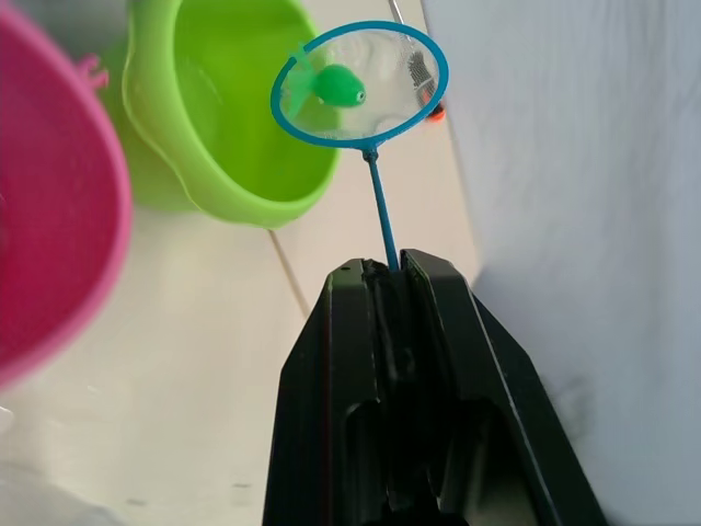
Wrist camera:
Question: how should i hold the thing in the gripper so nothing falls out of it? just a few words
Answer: grip the handle firmly, keep it level

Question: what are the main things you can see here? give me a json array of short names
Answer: ["pink bucket", "green bucket", "blue-rimmed net", "green toy fish", "black gripper", "tool with an orange tip"]

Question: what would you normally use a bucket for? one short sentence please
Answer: it's used for holding or carrying water and other things.

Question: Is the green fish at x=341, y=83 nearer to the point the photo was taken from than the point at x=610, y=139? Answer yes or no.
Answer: Yes.

